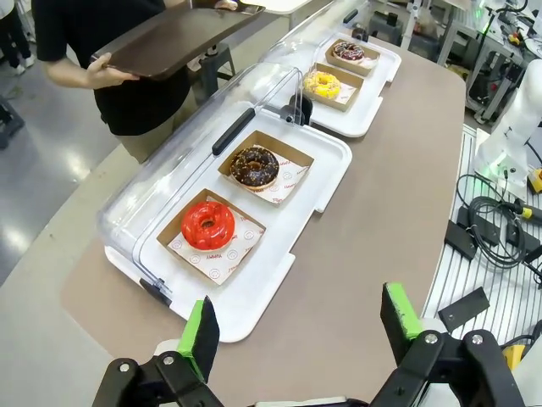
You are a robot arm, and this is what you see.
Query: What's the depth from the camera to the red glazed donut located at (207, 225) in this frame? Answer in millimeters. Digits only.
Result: 520
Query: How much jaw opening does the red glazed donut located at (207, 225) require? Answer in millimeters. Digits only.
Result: 89
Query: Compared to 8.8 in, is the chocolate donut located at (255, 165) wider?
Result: no
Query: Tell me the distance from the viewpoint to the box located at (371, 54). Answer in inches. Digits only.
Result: 32.9
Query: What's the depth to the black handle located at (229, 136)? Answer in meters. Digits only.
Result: 0.396
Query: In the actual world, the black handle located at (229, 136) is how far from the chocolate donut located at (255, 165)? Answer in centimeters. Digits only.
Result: 19.0
